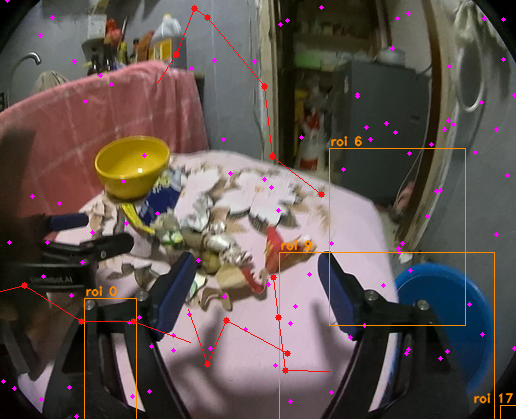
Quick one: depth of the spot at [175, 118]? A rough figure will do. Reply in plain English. Approximately 487 millimeters.
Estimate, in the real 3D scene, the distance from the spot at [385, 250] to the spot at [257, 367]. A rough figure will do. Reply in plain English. They're about 210 millimeters apart.
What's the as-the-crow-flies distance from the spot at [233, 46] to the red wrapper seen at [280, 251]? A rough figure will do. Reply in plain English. Close to 687 millimeters.
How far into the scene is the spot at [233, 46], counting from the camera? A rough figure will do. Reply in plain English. It's about 520 millimeters away.
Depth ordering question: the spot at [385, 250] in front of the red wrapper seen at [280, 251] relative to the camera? No
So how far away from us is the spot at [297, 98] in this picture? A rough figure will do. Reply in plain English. I'd estimate 1345 millimeters.
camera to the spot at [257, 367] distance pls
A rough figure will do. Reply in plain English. Somewhere near 110 millimeters.
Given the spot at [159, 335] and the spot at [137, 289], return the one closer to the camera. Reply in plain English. That would be the spot at [159, 335].
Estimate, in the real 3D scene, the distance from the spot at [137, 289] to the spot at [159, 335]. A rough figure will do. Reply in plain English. Just about 131 millimeters.
